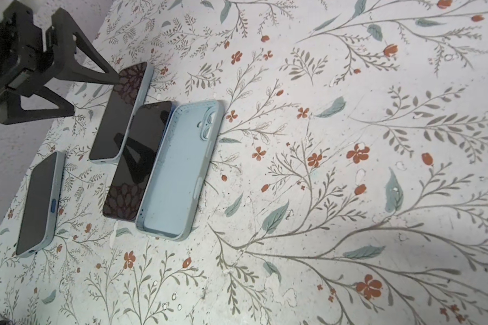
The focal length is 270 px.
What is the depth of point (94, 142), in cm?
39.3
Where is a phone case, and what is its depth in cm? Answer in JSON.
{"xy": [167, 211], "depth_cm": 29.3}
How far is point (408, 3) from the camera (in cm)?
24.3
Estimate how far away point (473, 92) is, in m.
0.195
